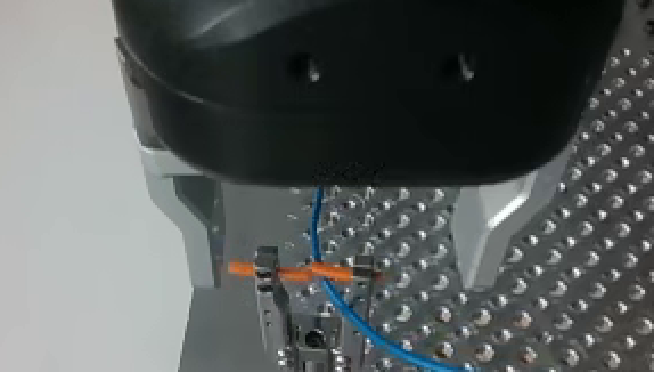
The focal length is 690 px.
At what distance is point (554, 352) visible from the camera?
344 mm

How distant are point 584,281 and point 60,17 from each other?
0.425 metres

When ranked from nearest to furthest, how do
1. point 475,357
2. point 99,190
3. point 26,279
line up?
point 475,357, point 26,279, point 99,190

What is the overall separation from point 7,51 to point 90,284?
23.2cm

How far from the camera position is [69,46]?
517 millimetres

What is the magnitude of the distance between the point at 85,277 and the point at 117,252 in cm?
2.3

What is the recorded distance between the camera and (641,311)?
360mm

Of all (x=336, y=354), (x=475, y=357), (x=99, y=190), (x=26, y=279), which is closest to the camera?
(x=336, y=354)

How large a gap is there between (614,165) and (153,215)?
27.5 centimetres

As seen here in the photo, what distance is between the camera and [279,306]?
0.195 meters

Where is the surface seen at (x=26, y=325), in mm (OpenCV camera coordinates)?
(-162, 75, 362)

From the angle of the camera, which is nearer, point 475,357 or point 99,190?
point 475,357

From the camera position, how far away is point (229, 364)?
34.0cm

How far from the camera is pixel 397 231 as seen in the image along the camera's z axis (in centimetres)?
39.1

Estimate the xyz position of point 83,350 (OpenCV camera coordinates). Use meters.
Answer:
(-0.127, 0.086, 0.352)

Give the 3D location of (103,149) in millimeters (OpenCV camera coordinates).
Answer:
(-145, -24, 447)

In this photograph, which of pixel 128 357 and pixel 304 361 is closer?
pixel 304 361

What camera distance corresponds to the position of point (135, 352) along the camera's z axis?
1.149 feet

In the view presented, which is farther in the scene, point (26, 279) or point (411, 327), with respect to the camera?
point (26, 279)

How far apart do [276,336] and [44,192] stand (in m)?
0.272

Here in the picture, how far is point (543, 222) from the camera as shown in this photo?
1.303 ft

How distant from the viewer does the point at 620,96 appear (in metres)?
0.460

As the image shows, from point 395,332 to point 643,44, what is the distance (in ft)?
0.934
